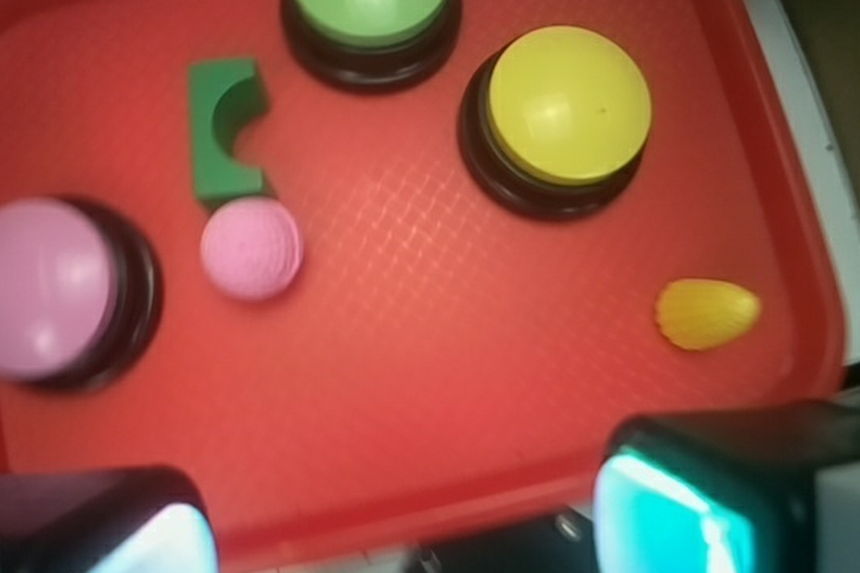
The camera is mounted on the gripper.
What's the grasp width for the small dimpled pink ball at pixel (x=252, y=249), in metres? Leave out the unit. 0.040
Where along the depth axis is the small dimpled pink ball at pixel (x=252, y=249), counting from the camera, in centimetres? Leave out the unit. 20.4
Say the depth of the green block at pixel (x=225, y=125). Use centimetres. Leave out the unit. 23.2
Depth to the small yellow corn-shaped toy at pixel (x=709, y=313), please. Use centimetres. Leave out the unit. 22.2
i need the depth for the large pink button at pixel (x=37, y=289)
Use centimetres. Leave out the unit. 20.3
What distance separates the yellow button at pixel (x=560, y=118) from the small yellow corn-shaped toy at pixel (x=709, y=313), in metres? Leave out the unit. 0.104
